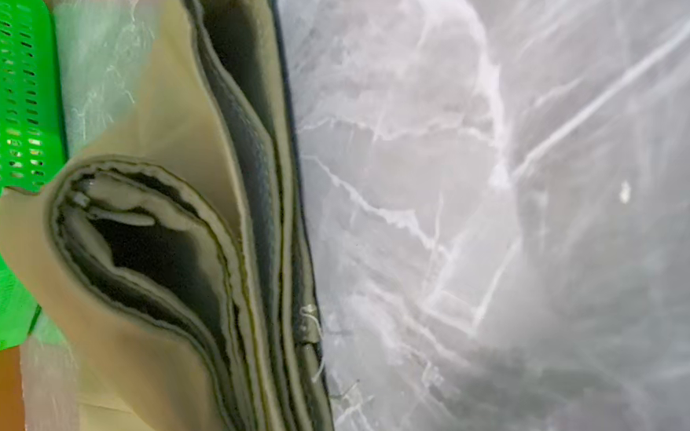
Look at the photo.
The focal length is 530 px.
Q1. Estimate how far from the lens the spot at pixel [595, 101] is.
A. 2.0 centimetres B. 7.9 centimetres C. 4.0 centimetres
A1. B. 7.9 centimetres

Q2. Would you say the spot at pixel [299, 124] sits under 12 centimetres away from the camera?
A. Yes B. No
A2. B. No

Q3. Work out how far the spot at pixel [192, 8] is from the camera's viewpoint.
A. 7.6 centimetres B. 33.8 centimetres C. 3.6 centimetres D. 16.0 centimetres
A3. D. 16.0 centimetres

